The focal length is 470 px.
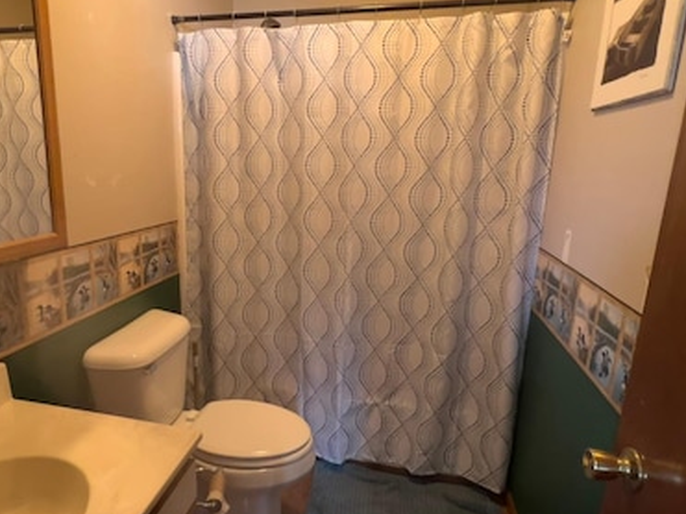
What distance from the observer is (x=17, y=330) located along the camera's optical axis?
3.43 feet

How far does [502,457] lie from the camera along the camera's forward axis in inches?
74.8

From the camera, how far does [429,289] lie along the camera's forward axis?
184 cm

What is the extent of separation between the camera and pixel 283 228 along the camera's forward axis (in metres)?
1.86

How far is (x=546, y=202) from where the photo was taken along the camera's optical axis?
5.63ft

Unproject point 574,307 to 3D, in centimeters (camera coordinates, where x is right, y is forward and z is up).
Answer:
(62, 139, -14)

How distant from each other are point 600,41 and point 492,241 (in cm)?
66

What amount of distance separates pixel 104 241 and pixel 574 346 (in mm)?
1374

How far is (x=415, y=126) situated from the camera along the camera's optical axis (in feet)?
5.63

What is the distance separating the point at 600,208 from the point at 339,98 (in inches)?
35.7

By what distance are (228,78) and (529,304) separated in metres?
1.37

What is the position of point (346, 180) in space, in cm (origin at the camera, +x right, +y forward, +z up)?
(0, 178, 28)

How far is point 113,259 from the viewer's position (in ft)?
4.63

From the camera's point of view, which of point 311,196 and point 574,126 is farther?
point 311,196

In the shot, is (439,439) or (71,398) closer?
(71,398)

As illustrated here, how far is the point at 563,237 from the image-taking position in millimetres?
1523

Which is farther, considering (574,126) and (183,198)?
(183,198)

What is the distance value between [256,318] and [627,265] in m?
1.30

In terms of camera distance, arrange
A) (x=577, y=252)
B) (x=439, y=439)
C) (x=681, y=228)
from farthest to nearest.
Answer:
(x=439, y=439) > (x=577, y=252) > (x=681, y=228)

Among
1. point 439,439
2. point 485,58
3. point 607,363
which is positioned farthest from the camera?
point 439,439

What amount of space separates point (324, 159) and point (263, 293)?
23.1 inches

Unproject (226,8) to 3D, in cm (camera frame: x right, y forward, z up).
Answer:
(-57, 223, 117)

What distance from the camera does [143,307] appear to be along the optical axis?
1606 mm
